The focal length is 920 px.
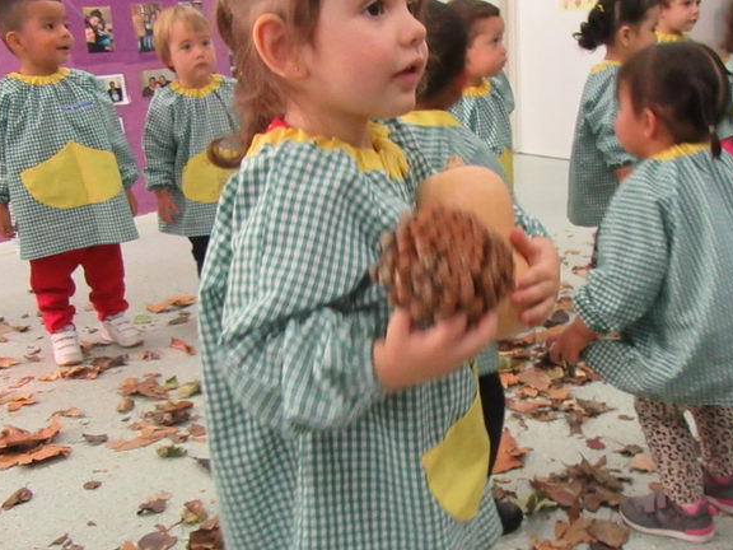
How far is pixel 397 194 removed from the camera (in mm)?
1415

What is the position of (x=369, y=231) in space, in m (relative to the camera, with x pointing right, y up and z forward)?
(0.01, 0.06, 1.32)

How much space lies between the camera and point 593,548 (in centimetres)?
263

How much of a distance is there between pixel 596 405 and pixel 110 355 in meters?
2.40

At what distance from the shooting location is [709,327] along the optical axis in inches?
94.0

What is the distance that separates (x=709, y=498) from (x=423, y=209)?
76.7 inches

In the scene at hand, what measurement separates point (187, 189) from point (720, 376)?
9.66 feet

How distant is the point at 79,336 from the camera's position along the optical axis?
4.87 m

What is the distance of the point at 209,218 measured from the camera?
4650mm

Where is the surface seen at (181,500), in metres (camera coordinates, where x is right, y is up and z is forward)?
(-0.63, -0.77, 3.14)

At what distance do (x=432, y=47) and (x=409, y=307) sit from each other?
1768 mm

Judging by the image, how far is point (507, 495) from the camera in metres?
2.92

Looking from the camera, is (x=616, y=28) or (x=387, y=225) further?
(x=616, y=28)

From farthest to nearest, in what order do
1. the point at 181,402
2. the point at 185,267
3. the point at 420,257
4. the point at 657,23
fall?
1. the point at 185,267
2. the point at 657,23
3. the point at 181,402
4. the point at 420,257

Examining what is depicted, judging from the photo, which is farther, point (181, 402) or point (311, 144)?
point (181, 402)

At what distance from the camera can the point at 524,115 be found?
846 centimetres

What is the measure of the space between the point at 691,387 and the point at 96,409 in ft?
8.39

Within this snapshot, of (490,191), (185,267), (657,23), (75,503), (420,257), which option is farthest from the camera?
(185,267)

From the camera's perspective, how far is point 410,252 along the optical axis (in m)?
1.17

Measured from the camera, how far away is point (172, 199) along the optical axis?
4716 mm

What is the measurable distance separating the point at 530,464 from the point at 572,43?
541cm

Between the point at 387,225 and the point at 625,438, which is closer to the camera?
the point at 387,225

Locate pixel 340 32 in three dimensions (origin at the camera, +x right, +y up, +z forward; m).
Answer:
(-0.03, 0.34, 1.33)
